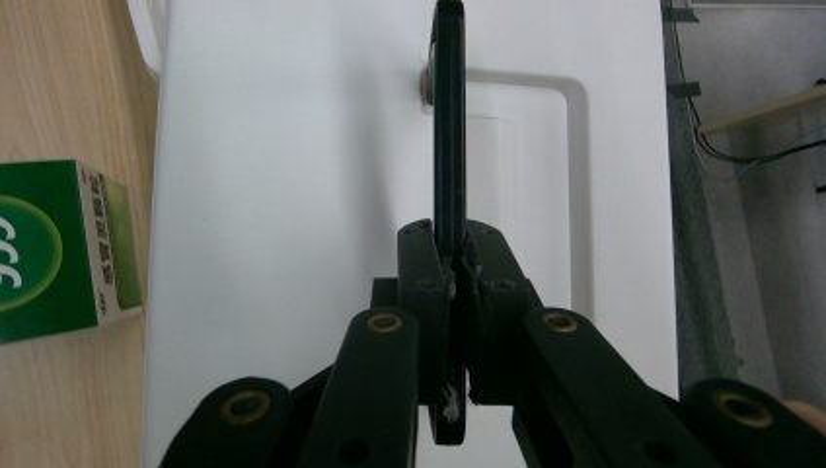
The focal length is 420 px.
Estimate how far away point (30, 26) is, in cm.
27.0
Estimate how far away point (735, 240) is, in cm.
137.5
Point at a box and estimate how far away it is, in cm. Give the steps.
Position in the image: (71, 285)
Edges: (70, 160), (70, 328)
Size in pixels = 328 − 160 = 168 px
Actual size ≈ 8.2 cm
Depth = focal length × actual size / size in pixels = 420 × 8.2 / 168 = 20.5 cm
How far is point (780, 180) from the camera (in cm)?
146.9
